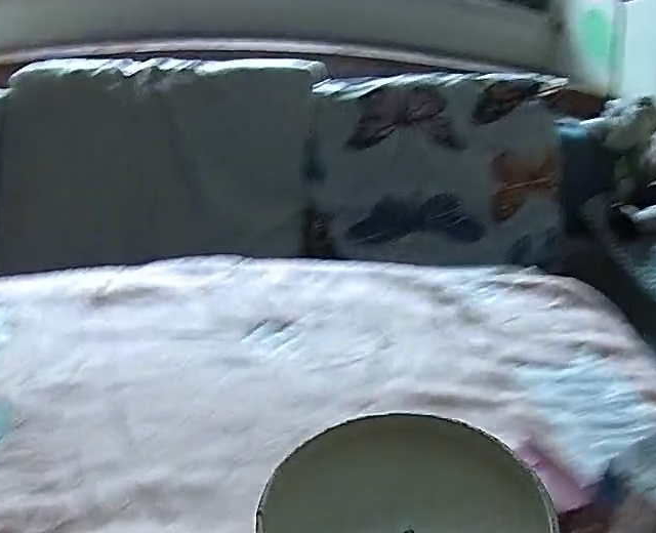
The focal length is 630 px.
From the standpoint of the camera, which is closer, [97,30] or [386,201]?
[386,201]

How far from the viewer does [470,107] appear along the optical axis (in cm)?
123.2

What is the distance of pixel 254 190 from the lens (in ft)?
3.779

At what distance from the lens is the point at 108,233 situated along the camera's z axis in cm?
109.3

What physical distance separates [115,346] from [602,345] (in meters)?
0.402

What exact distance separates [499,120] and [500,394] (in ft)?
3.070

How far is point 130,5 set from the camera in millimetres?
1732

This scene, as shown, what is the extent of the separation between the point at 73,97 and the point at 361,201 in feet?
1.902

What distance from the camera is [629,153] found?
54.79 inches

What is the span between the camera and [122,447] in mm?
350

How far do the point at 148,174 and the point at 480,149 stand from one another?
0.633m

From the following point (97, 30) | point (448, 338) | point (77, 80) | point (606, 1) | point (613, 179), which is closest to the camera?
point (448, 338)

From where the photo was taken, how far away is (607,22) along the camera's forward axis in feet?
5.138

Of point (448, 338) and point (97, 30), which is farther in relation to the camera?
point (97, 30)

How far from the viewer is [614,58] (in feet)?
5.404

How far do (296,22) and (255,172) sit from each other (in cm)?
91.7

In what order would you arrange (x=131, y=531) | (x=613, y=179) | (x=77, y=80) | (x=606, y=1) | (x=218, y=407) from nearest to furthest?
(x=131, y=531)
(x=218, y=407)
(x=77, y=80)
(x=613, y=179)
(x=606, y=1)

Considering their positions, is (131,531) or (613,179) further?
(613,179)

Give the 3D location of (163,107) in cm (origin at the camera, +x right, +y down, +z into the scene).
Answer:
(-29.7, -30.2, 110.6)

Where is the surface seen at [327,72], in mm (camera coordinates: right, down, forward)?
(-10, -488, 1526)

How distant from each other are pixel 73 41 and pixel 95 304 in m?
1.536

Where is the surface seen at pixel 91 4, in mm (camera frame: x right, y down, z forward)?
(-704, -826, 1701)

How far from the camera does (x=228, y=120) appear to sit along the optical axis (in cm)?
113.0
